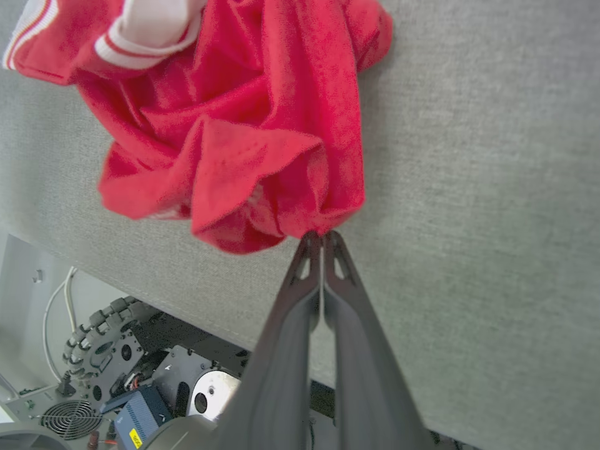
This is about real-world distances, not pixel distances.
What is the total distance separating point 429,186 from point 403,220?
16 millimetres

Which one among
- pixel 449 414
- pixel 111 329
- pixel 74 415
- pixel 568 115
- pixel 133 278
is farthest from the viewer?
pixel 74 415

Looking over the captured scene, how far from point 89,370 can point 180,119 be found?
56.9 centimetres

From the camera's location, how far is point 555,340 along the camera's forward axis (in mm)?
99

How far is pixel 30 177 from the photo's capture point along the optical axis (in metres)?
0.261

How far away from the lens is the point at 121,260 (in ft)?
0.705

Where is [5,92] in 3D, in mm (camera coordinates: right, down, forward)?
(-259, -116, 269)

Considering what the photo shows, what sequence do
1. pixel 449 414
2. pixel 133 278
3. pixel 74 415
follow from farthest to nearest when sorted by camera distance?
pixel 74 415 > pixel 133 278 > pixel 449 414

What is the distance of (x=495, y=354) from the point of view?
10.9 centimetres

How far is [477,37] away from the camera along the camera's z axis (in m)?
0.105

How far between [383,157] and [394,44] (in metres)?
0.045

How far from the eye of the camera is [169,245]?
188 millimetres

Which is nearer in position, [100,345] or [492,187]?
[492,187]

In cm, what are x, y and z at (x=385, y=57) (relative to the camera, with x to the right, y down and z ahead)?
(3.4, -6.8, 12.0)

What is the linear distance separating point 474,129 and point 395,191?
3.6 cm

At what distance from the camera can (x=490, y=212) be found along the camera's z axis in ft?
0.347

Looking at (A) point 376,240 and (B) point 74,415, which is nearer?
(A) point 376,240

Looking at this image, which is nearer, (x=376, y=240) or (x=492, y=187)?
(x=492, y=187)

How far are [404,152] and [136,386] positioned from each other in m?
0.546

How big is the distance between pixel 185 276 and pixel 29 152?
0.636 feet

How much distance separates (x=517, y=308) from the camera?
0.104 metres

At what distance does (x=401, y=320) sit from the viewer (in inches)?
4.86

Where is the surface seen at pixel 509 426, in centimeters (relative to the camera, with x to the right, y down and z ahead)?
(7.7, 7.5, 10.6)
